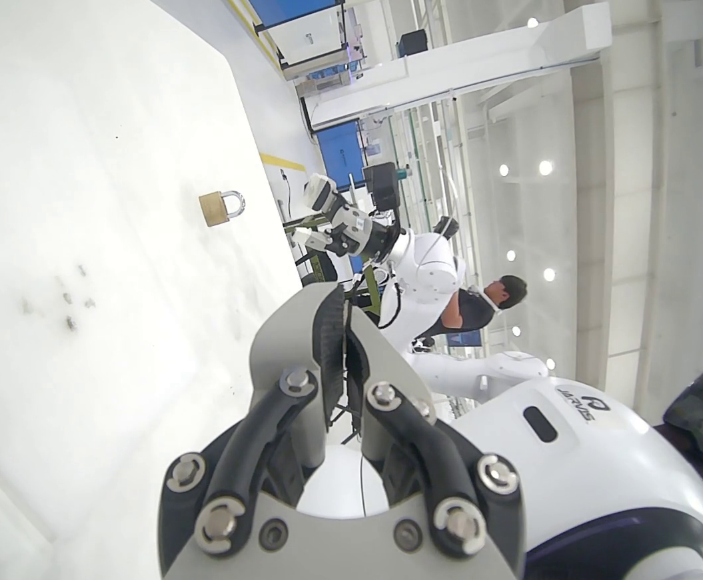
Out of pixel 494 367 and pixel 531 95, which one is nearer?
pixel 494 367

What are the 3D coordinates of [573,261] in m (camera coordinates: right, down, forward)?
(2.924, -0.386, 4.153)

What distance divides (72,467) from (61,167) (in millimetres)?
231

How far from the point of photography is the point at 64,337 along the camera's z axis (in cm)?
21.8

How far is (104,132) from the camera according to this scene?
12.12 inches

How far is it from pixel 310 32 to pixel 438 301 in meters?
4.881

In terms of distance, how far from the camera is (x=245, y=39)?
336.5 cm

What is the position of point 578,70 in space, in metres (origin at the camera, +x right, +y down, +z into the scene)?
(2.447, -2.376, 3.398)

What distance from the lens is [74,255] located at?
0.242 metres

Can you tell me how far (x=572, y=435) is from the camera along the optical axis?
0.379 metres

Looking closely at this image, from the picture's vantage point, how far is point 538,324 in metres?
5.140

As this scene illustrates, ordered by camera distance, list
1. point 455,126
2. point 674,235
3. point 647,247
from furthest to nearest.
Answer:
1. point 455,126
2. point 647,247
3. point 674,235

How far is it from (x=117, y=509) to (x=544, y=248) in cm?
537.9

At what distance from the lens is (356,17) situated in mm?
4690

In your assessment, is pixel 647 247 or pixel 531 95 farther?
pixel 531 95

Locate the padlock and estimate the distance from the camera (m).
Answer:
(219, 205), 0.464 m

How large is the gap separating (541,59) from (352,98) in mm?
2253

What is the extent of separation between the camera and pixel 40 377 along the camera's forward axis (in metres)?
0.193
